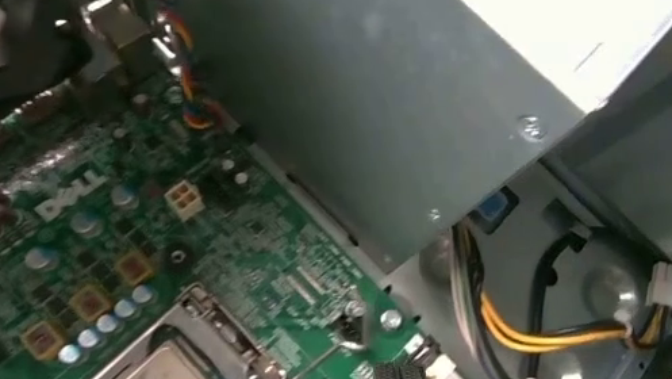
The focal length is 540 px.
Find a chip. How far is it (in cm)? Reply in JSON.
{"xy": [43, 340], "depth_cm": 18.0}
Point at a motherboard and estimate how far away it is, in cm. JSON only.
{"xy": [149, 307], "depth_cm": 19.7}
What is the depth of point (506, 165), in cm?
12.1
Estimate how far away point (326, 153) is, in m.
0.193
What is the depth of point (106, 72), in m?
0.195
